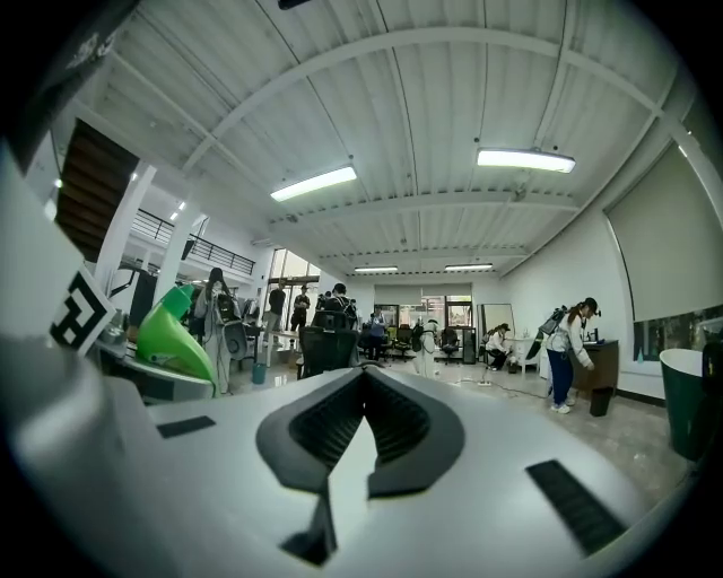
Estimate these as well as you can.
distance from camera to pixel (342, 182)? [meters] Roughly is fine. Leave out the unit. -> 2.2
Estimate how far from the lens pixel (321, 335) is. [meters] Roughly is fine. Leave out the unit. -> 1.4
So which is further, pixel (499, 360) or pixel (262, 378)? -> pixel (499, 360)
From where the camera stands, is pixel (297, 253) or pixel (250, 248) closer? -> pixel (297, 253)
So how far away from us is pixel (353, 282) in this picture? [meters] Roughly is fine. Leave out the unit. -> 5.5
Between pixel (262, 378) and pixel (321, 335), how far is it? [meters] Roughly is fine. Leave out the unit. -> 1.8
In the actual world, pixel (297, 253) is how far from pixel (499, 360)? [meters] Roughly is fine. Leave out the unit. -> 5.7
